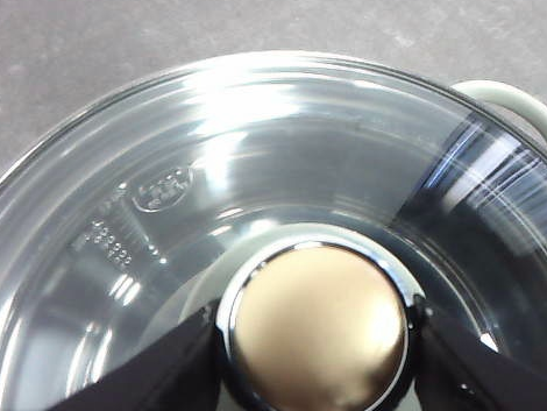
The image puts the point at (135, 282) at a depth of 8.1 in.
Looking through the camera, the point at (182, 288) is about 8.2 in away.
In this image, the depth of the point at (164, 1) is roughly 16.3 in.
